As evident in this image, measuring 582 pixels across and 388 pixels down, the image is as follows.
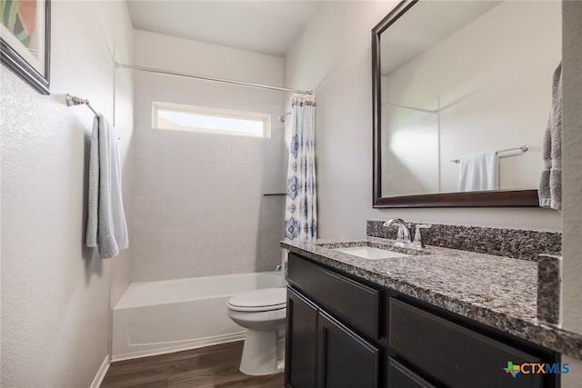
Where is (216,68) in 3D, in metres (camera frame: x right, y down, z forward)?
(-0.77, -1.30, 2.91)

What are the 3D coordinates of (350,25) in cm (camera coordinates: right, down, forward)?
(41, -115, 192)

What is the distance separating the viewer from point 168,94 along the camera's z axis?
108 inches

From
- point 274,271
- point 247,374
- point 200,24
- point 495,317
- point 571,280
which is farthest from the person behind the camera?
point 274,271

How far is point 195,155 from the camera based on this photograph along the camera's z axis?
2811mm

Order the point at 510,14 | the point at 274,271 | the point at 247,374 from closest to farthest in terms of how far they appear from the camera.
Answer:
the point at 510,14 < the point at 247,374 < the point at 274,271

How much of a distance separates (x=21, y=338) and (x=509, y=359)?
1285 millimetres

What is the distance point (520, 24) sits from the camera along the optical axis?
1.01 meters

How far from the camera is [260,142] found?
3033 millimetres

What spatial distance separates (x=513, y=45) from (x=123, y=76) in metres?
2.49

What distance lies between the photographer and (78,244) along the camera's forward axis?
1.33 m

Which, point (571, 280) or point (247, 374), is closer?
point (571, 280)

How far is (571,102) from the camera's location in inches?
16.3

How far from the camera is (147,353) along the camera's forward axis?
6.69 feet

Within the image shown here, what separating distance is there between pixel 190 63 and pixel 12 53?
2.27 metres

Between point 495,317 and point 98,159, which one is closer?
point 495,317

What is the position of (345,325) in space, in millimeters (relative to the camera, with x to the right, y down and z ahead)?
(182, 444, 949)

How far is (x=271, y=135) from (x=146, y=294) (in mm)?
1950

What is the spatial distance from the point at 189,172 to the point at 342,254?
2.15 meters

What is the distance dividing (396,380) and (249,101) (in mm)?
2810

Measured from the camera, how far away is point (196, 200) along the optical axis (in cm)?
280

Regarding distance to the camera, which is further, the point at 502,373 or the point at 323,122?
the point at 323,122

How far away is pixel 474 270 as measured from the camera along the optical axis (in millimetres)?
793
